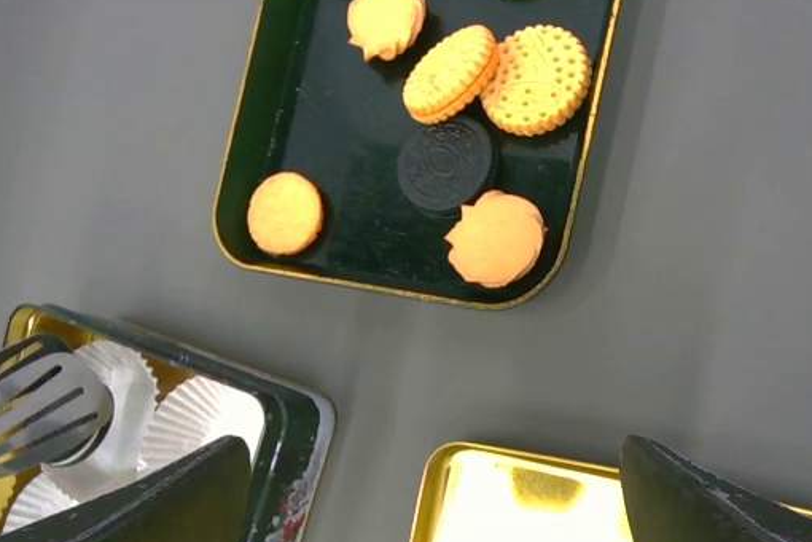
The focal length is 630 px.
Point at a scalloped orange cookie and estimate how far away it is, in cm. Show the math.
Pixel: (538, 88)
Endpoints: (517, 134), (559, 29)
Size in the image = √((559 − 517)² + (134 − 29)²) = 113 px
Actual size ≈ 4.8 cm
Depth = focal length × actual size ÷ size in the image = 630 × 4.8 ÷ 113 = 26.8 cm
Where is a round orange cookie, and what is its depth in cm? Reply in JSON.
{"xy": [387, 10], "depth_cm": 28.9}
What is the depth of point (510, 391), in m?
0.275
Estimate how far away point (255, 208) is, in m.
0.317
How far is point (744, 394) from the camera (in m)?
0.241
